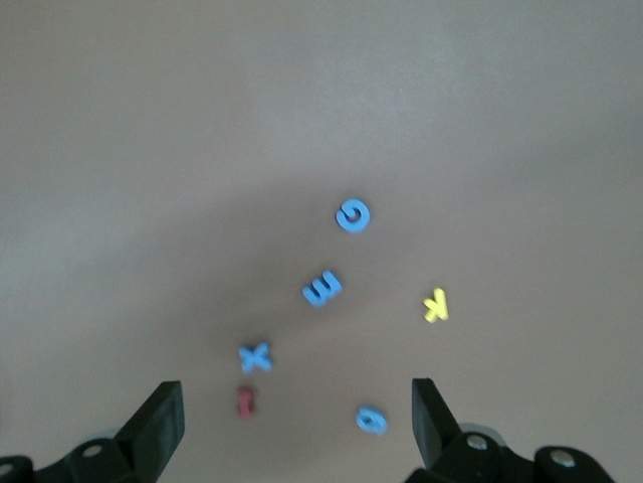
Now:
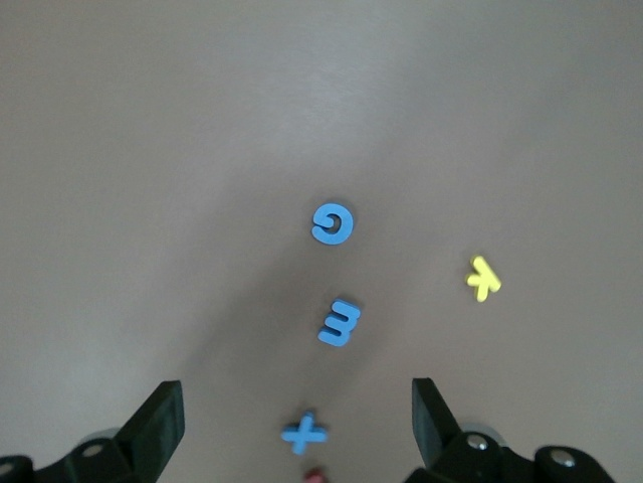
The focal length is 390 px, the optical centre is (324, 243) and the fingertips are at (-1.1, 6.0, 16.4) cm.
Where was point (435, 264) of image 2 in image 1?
[409, 279]
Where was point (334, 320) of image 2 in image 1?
[319, 283]
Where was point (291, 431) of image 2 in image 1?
[247, 349]
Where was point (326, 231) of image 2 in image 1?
[346, 219]
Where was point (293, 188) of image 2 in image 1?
[337, 178]
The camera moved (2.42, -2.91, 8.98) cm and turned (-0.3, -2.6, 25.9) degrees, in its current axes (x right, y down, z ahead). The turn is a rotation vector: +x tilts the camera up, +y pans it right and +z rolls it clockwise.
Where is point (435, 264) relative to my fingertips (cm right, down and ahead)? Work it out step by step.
Same point in image 1: (409, 279)
Lens distortion: small
Without the rotation = (409, 279) rotated by (0.3, 2.6, -25.9) degrees = (434, 232)
Shift in y = 232 - 264 = -32 px
Pixels from centre = 232 - 243 = -11 px
Depth = (focal length × move down - pixels from centre × move ahead) / shift = (390 × (-2.91) - (-11) × 8.98) / (-32) = (-1134.9 - (-98.78)) / (-32) = -1036.12 / (-32) = 32.4 cm
Right of the camera = (x - centre x) × depth / focal length = (435 - 324) × 32.4 / 390 = 9.2 cm
Down from the camera = (y - centre y) × depth / focal length = (264 - 243) × 32.4 / 390 = 1.7 cm
From the fingertips = (right, down, depth) - fingertips = (9.2, 1.7, 32.4) - (-1.1, 6.0, 16.4) = (10.3, -4.3, 16.0) cm
Is that point where the fingertips would close? no
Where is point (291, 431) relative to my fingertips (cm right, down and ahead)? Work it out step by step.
Same point in image 1: (247, 349)
Lens distortion: small
Without the rotation = (247, 349) rotated by (0.3, 2.6, -25.9) degrees = (318, 365)
Shift in y = 365 - 431 = -66 px
Pixels from centre = 365 - 243 = 122 px
Depth = (focal length × move down - pixels from centre × move ahead) / shift = (390 × (-2.91) - 122 × 8.98) / (-66) = (-1134.9 - 1095.56) / (-66) = -2230.46 / (-66) = 33.8 cm
Right of the camera = (x - centre x) × depth / focal length = (291 - 324) × 33.8 / 390 = -2.9 cm
Down from the camera = (y - centre y) × depth / focal length = (431 - 243) × 33.8 / 390 = 16.3 cm
From the fingertips = (right, down, depth) - fingertips = (-2.9, 16.3, 33.8) - (-1.1, 6.0, 16.4) = (-1.8, 10.3, 17.4) cm
Is that point where the fingertips would close? no
